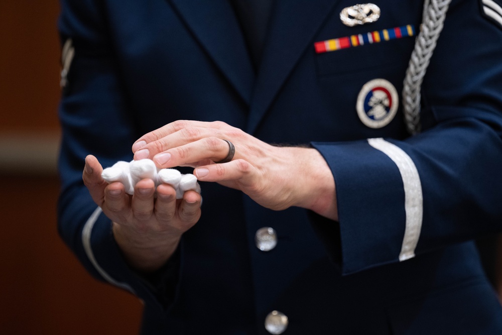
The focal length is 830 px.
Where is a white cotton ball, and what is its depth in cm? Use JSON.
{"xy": [119, 175], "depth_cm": 70.2}
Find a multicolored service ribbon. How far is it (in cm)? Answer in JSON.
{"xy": [364, 38], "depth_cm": 88.1}
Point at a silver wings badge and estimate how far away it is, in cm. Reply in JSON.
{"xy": [360, 14], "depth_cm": 87.9}
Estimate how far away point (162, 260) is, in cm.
88.6
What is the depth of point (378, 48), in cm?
88.3
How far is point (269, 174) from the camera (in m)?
0.737
